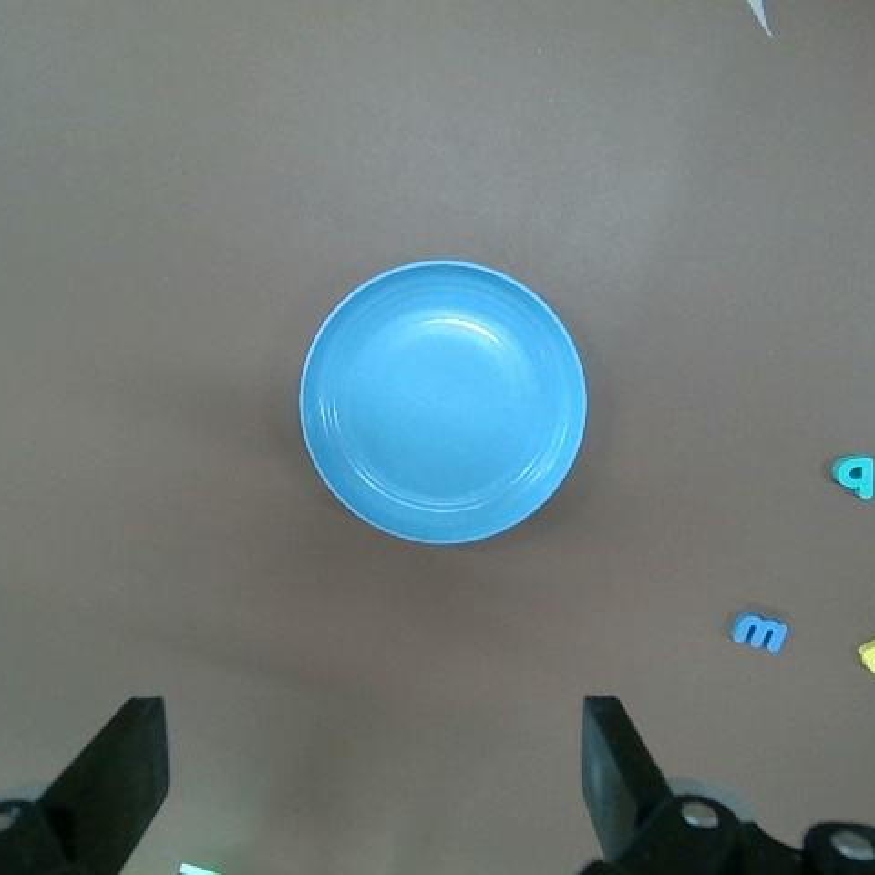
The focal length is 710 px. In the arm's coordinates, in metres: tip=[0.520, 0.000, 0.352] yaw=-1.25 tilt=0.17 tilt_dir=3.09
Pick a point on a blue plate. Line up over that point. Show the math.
Blue plate: at (442, 401)
Spot straight below the gripper: (437, 412)
Gap right in the image: about 0.003 m
Gap up in the image: about 0.007 m
Image right, in the arm's axes = (cos(yaw), sin(yaw)) = (cos(-1.25), sin(-1.25)) = (0.315, -0.949)
Image up, in the arm's axes = (-sin(yaw), cos(yaw)) = (0.949, 0.315)
Move = gap right * image right + gap up * image up = 0.003 * (0.315, -0.949) + 0.007 * (0.949, 0.315) = (0.008, -0.001) m
Goal = tip + move = (0.520, 0.000) + (0.008, -0.001) = (0.528, -0.001) m
Distance to move = sqrt(0.008^2 + (-0.001)^2) = 0.008 m
Lined up before the move (within 0.02 m)? 0.008 < 0.02, so yes
